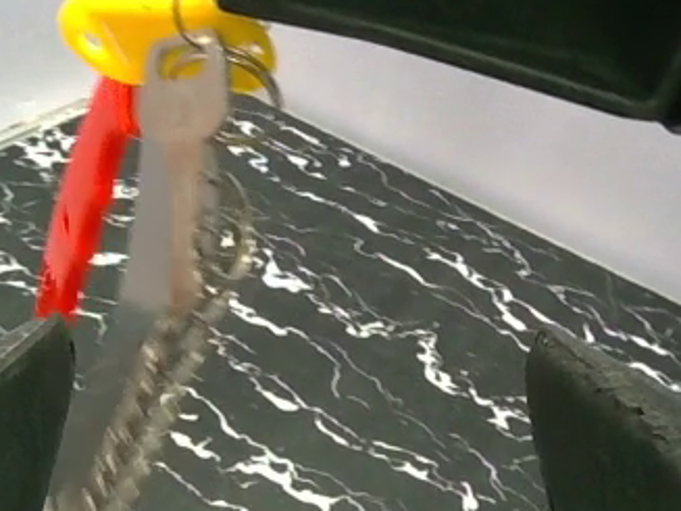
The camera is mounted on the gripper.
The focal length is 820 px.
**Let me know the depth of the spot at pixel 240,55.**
The depth is 14.7cm.

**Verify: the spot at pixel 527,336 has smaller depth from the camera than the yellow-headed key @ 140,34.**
No.

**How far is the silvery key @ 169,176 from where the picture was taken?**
Depth: 14.5cm.

